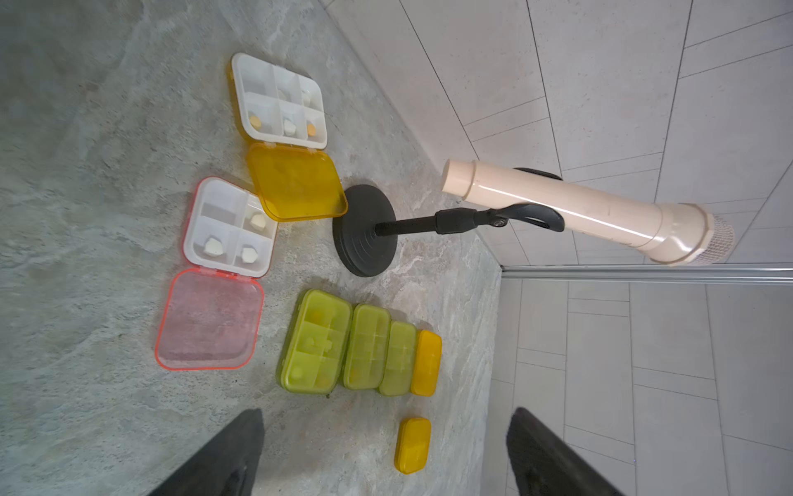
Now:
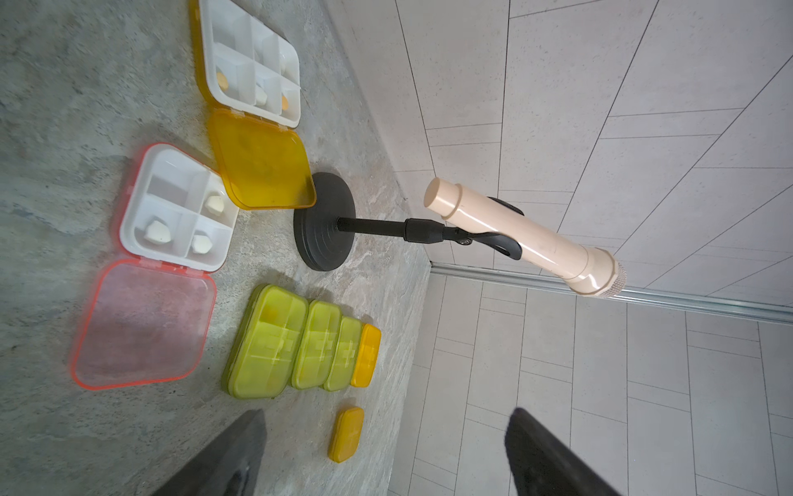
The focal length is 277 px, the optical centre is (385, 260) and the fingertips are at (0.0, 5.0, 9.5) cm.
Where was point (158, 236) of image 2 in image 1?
[213, 249]
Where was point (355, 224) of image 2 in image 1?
[389, 227]
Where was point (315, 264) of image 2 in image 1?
[357, 269]
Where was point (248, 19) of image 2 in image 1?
[271, 68]
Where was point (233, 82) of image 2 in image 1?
[265, 121]
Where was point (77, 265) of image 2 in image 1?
[158, 275]
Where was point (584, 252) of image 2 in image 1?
[655, 209]
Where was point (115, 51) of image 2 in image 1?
[177, 116]
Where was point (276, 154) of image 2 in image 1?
[309, 174]
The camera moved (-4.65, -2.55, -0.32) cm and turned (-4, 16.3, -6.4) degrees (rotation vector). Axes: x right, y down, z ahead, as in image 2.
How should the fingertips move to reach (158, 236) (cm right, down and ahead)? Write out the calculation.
Same point in image 1: (213, 249)
Lens distortion: small
Without the rotation = (213, 249) rotated by (4, -16.3, 6.4) degrees = (78, 194)
Parallax in x = 78 - 158 = -80 px
Pixels from centre = 78 - 385 = -307 px
Depth = (focal length * move right - pixels from centre * move ahead) / parallax = (277 * (-4.65) - (-307) * (-0.32)) / (-80) = (-1288.05 - 98.24) / (-80) = -1386.29 / (-80) = 17.3 cm
Right of the camera = (x - centre x) * depth / focal length = (158 - 385) * 17.3 / 277 = -14.2 cm
Down from the camera = (y - centre y) * depth / focal length = (236 - 260) * 17.3 / 277 = -1.5 cm
From the fingertips = (right, down, depth) - fingertips = (-14.2, -1.5, 17.3) - (0.0, 5.0, 9.5) = (-14.2, -6.5, 7.8) cm
Between the fingers? no
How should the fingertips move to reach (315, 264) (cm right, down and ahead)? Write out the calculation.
Same point in image 1: (357, 269)
Lens distortion: small
Without the rotation = (357, 269) rotated by (4, -16.3, 6.4) degrees = (273, 241)
Parallax in x = 273 - 315 = -42 px
Pixels from centre = 273 - 385 = -112 px
Depth = (focal length * move right - pixels from centre * move ahead) / parallax = (277 * (-4.65) - (-112) * (-0.32)) / (-42) = (-1288.05 - 35.84) / (-42) = -1323.89 / (-42) = 31.5 cm
Right of the camera = (x - centre x) * depth / focal length = (315 - 385) * 31.5 / 277 = -8.0 cm
Down from the camera = (y - centre y) * depth / focal length = (264 - 260) * 31.5 / 277 = 0.5 cm
From the fingertips = (right, down, depth) - fingertips = (-8.0, 0.5, 31.5) - (0.0, 5.0, 9.5) = (-8.0, -4.5, 22.0) cm
Between the fingers? no
